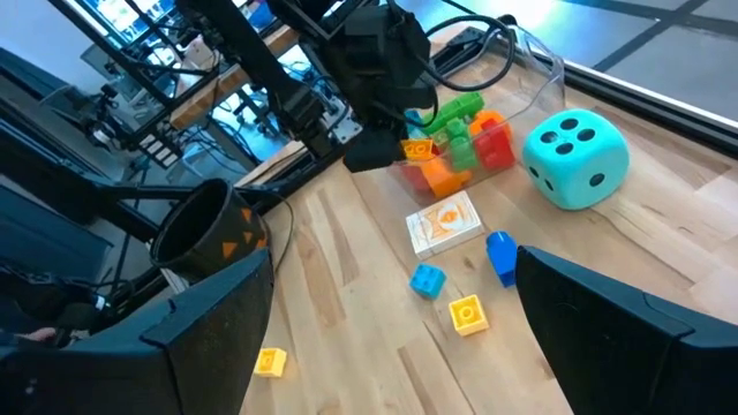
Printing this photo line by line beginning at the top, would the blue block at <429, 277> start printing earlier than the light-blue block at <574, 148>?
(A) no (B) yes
A
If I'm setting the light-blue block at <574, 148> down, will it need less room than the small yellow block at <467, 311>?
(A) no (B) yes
A
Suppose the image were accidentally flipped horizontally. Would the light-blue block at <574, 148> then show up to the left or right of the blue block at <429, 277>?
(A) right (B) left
B
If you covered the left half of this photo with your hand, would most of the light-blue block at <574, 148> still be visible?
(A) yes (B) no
A
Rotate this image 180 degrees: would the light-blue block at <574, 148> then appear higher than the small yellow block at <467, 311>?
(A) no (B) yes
A
